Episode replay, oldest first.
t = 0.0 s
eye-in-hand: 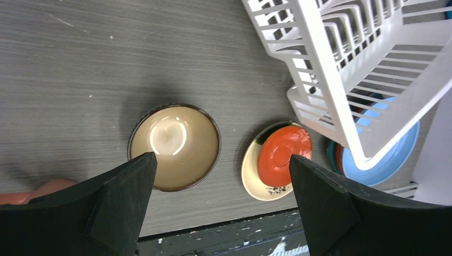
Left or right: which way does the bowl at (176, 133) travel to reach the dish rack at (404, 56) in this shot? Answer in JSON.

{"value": "right"}

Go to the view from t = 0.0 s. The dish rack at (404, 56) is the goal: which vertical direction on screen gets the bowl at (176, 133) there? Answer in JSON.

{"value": "up"}

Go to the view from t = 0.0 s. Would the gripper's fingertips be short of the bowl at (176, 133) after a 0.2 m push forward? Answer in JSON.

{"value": false}

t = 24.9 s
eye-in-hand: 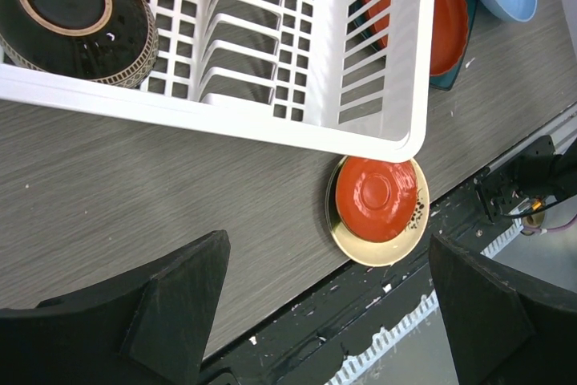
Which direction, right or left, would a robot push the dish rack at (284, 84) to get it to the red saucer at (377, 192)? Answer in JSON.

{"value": "right"}

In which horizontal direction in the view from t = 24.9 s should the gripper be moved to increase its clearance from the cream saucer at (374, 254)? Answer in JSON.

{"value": "left"}

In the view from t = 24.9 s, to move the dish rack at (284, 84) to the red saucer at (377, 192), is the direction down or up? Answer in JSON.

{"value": "down"}

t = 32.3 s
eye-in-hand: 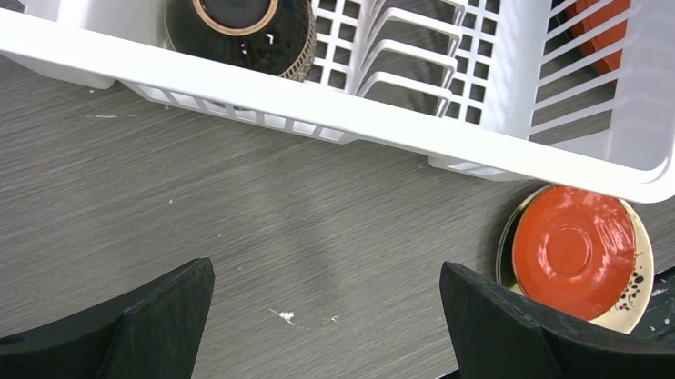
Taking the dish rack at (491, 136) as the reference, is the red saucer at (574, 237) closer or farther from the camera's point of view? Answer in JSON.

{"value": "farther"}

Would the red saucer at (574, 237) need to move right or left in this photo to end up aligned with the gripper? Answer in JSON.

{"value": "left"}

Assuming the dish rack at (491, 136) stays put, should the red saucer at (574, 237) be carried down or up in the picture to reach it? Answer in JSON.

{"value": "up"}

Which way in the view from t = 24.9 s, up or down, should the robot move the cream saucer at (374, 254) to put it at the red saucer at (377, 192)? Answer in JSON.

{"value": "up"}

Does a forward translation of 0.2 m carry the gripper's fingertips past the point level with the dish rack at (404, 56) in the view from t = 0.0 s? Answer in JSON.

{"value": false}

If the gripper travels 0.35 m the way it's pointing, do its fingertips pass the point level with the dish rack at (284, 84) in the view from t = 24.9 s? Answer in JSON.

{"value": true}

